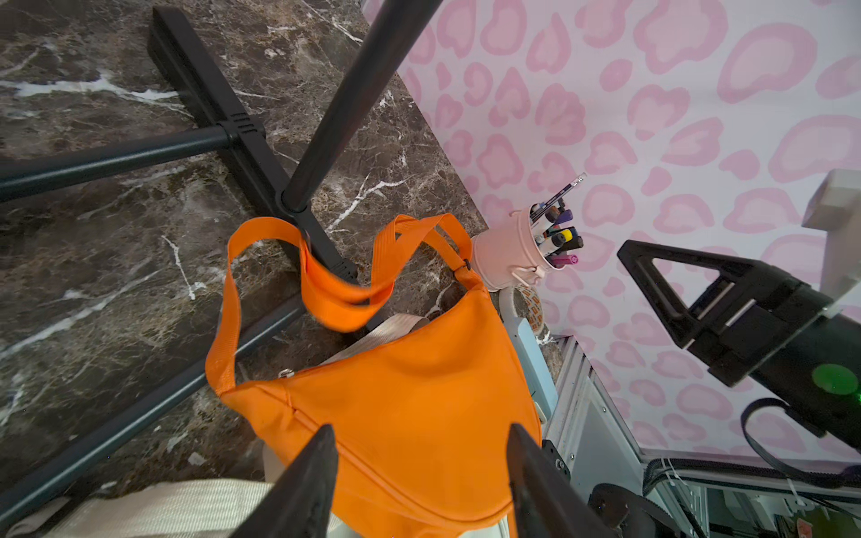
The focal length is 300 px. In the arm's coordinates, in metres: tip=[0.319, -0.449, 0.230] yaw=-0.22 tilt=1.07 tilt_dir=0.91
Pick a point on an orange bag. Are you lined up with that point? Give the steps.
Orange bag: at (423, 402)
Going straight down, the gripper lands at: (297, 431)
Error right in the picture ≈ 0.095 m
Error up in the picture ≈ 0.017 m
Picture right, in the arm's axes = (cos(yaw), sin(yaw)) = (cos(-0.22), sin(-0.22)) = (0.976, -0.218)
Picture up, in the arm's axes = (-sin(yaw), cos(yaw)) = (0.218, 0.976)
Move = error right * picture right + error up * picture up = 0.095 * (0.976, -0.218) + 0.017 * (0.218, 0.976) = (0.096, -0.004) m
Goal = tip + move = (0.319, -0.449) + (0.096, -0.004) = (0.415, -0.453) m
Length of the move = sqrt(0.096^2 + (-0.004)^2) = 0.096 m
Lined up (within 0.02 m)? 0.096 >= 0.02, so no
